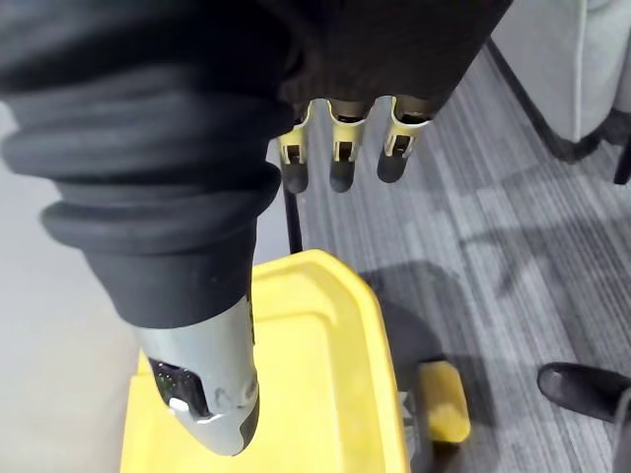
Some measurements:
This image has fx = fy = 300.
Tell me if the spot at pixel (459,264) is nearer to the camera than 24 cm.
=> no
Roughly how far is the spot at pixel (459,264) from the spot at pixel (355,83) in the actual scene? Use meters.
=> 0.593 m
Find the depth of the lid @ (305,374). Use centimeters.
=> 23.1 cm
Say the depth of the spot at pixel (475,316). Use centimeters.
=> 54.5 cm
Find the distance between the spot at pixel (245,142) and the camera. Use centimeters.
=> 4.5 cm
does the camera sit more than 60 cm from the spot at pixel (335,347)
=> no
